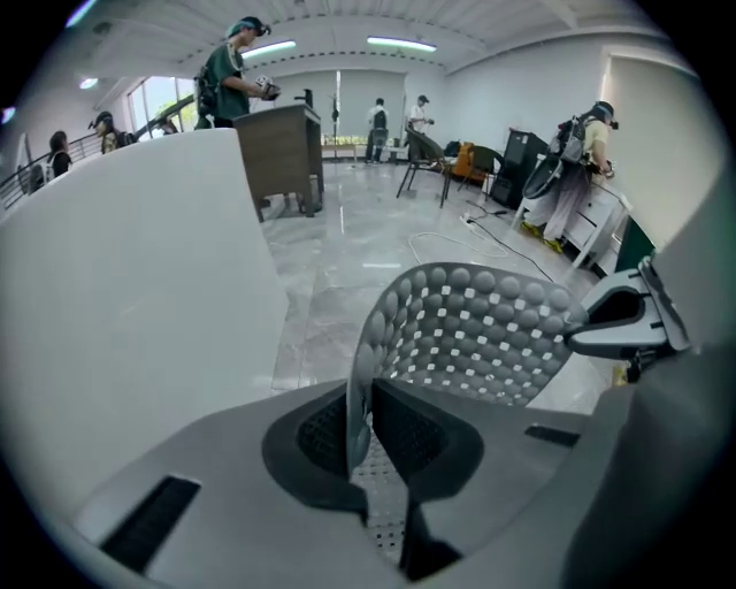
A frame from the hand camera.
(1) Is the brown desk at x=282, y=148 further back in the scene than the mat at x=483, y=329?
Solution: yes
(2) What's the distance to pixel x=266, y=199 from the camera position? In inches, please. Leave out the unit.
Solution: 55.1
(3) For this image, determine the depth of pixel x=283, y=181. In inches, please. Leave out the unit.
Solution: 38.5
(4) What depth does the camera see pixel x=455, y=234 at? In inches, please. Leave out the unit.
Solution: 43.3
